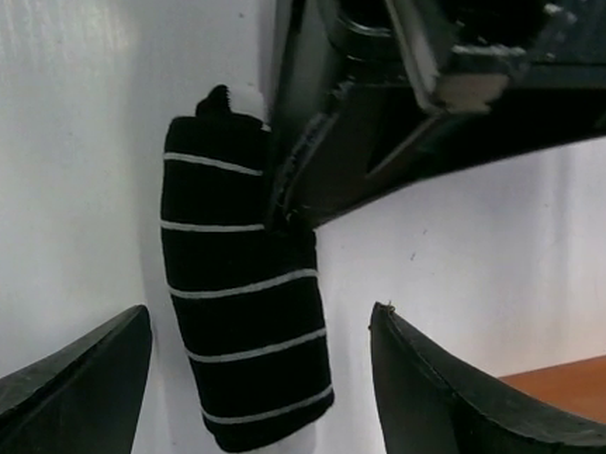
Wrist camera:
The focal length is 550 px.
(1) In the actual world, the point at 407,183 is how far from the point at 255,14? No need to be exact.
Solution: Approx. 7 centimetres.
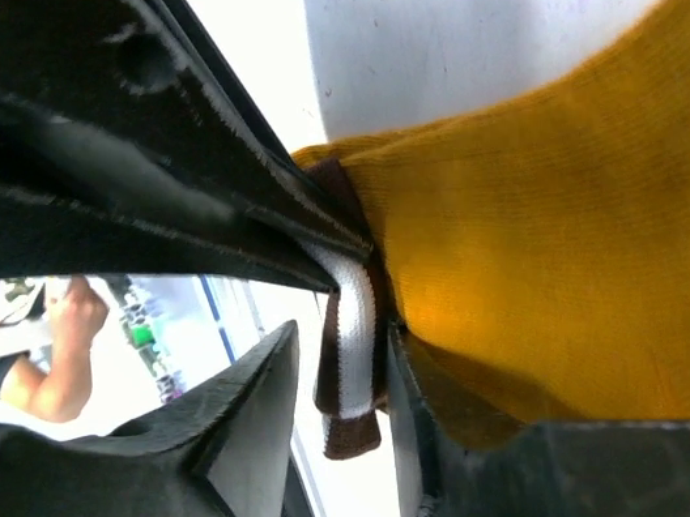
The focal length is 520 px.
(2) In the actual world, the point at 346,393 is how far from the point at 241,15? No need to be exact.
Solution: Approx. 12 centimetres.
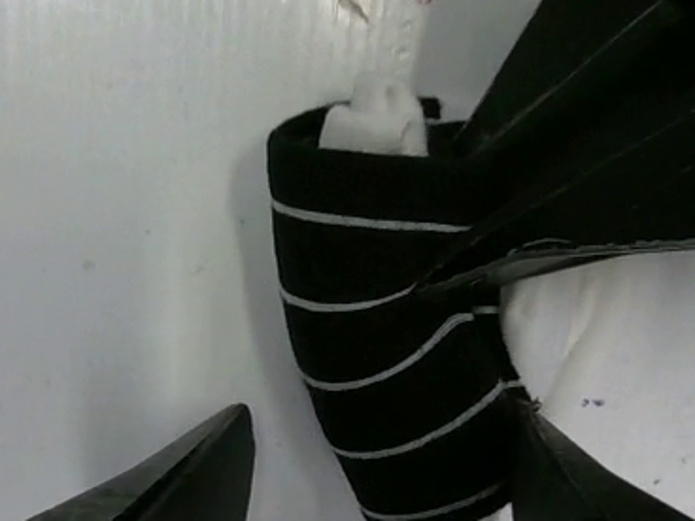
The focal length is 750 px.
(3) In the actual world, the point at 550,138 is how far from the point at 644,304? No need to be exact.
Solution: Approx. 8 centimetres.
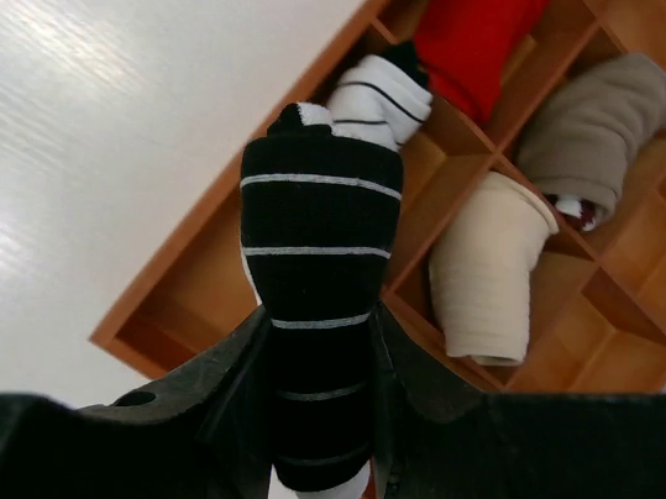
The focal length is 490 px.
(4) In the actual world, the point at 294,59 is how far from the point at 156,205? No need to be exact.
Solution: Approx. 10 centimetres.
